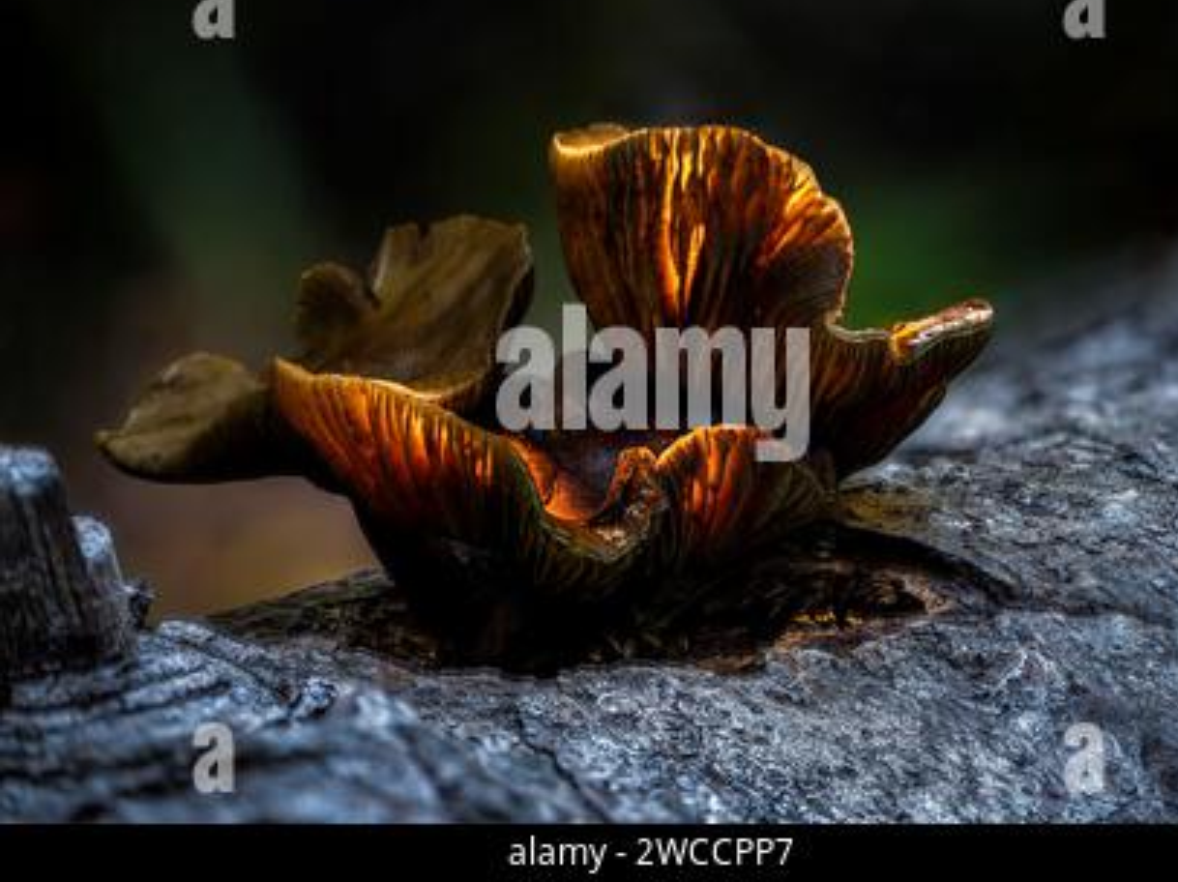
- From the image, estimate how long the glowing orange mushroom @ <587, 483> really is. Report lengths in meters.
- approx. 0.115 meters
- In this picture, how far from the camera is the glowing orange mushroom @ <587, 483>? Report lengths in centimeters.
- approx. 30.4 centimeters
